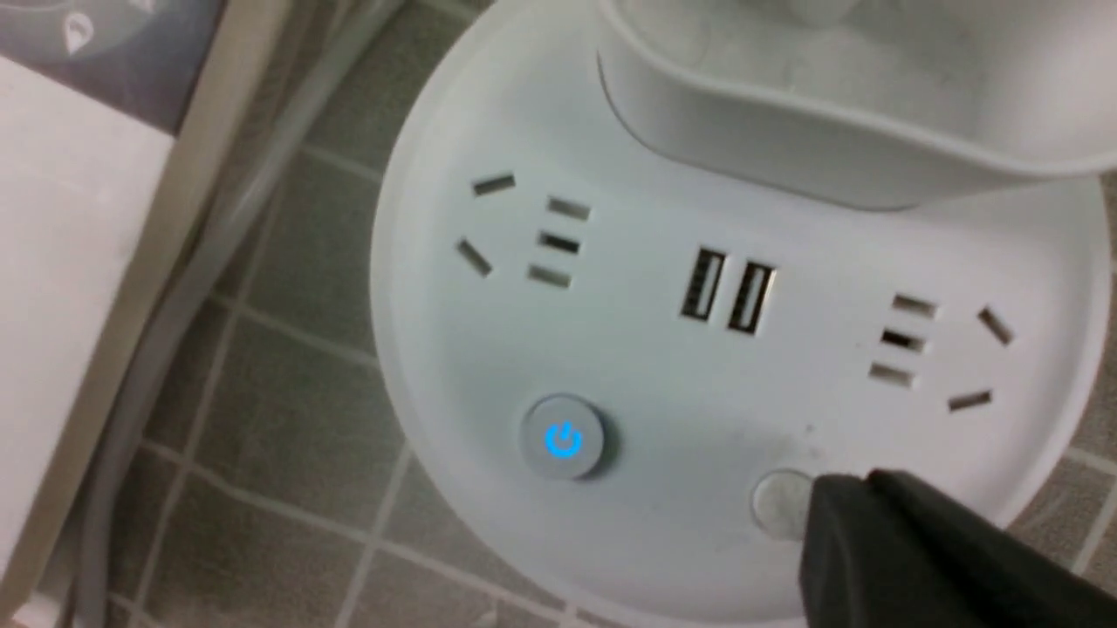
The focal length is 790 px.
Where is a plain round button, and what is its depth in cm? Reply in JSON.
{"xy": [781, 501], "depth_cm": 15.2}
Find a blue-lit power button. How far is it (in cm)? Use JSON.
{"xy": [562, 439], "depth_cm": 15.3}
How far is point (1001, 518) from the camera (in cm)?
15.2
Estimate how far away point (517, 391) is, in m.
0.154
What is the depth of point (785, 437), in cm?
15.2
